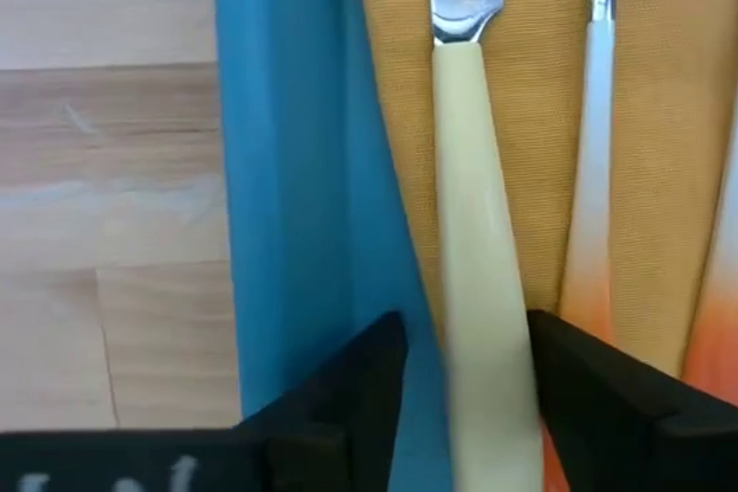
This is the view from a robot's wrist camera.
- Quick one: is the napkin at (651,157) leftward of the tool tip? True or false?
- false
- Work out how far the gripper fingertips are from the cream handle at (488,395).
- about 2.4 centimeters
